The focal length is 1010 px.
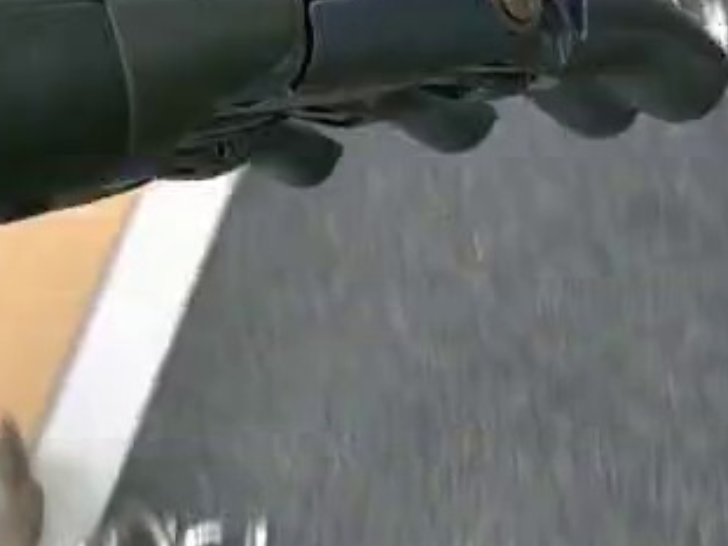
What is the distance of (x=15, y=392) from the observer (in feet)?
4.801

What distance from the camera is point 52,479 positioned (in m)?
1.442

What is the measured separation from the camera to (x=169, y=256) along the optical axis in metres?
1.548

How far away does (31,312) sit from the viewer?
1.487 m

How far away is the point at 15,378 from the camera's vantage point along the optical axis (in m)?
1.466

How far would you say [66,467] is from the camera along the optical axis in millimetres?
1450
